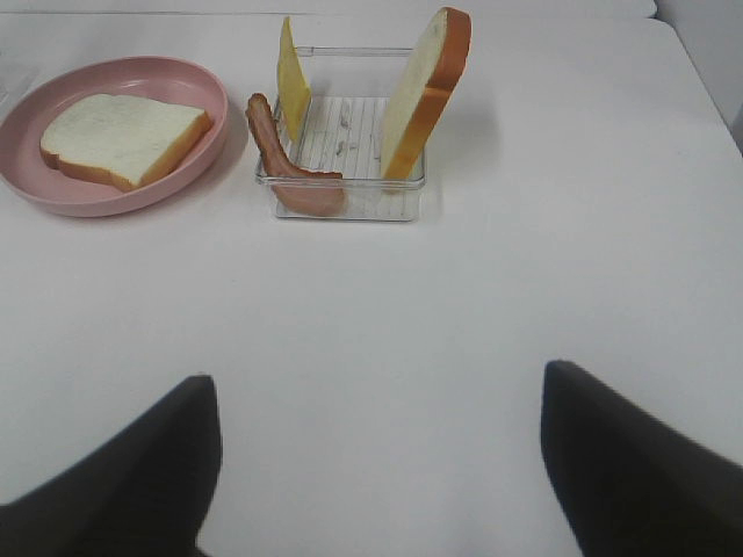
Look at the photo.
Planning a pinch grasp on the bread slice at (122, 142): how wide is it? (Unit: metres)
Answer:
0.129 metres
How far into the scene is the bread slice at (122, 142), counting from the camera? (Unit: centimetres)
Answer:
51.2 centimetres
